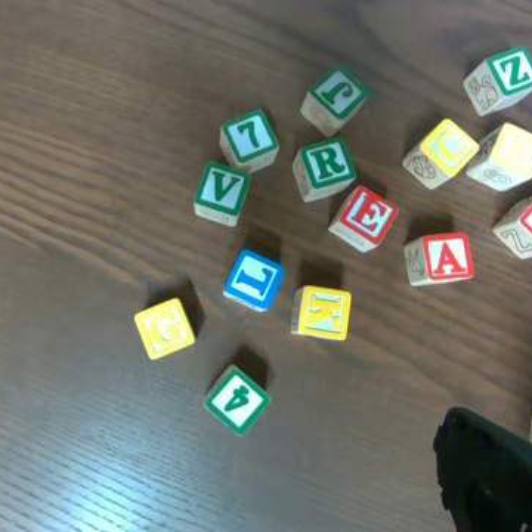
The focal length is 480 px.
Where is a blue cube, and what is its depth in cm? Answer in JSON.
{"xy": [254, 280], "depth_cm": 30.0}
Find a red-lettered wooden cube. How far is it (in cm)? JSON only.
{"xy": [364, 220], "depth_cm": 30.4}
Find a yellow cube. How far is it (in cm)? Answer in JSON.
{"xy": [163, 325], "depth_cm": 29.7}
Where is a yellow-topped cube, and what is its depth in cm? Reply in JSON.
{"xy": [504, 163], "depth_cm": 30.9}
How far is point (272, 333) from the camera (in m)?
0.33
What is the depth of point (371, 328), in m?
0.33
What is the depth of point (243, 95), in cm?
35.0
